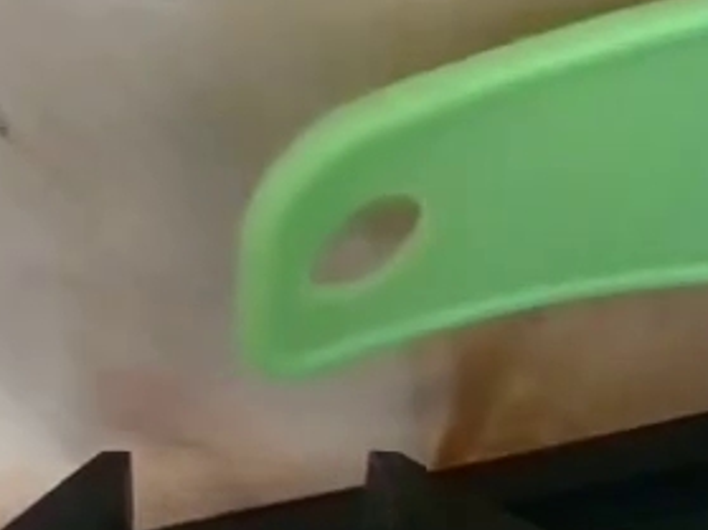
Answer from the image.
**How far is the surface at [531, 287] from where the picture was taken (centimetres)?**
8.9

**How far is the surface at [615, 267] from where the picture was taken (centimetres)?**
9.0

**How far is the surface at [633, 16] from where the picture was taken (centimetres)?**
6.9

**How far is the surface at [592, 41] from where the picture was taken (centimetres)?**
6.9

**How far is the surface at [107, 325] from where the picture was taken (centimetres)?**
8.6

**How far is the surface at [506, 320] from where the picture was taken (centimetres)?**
9.9

